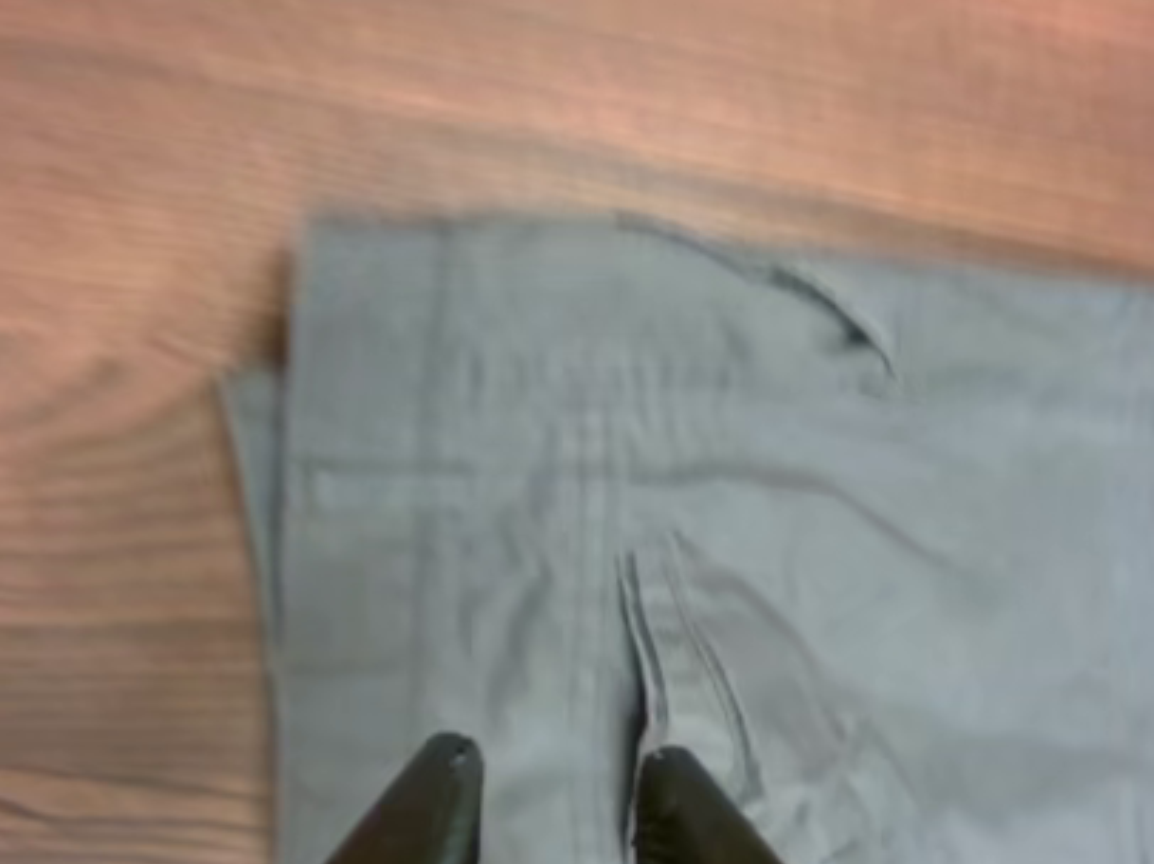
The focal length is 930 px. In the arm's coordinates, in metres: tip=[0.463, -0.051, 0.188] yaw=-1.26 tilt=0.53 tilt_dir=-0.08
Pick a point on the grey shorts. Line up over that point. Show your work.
Grey shorts: pixel (956, 538)
Where the gripper would land: (422, 583)
Gap right in the picture ≈ 0.186 m
Gap up in the picture ≈ 0.015 m
Picture right, in the arm's axes = (cos(yaw), sin(yaw)) = (cos(-1.26), sin(-1.26)) = (0.306, -0.952)
Picture up, in the arm's axes = (-sin(yaw), cos(yaw)) = (0.952, 0.306)
Move = gap right × picture right + gap up × picture up = 0.186 × (0.306, -0.952) + 0.015 × (0.952, 0.306) = (0.071, -0.172) m
Goal = tip + move = (0.463, -0.051) + (0.071, -0.172) = (0.534, -0.223) m
Length of the move = √(0.071² + (-0.172)²) = 0.186 m
Lined up to begin with (within 0.02 m)? 0.186 ≥ 0.02, so no
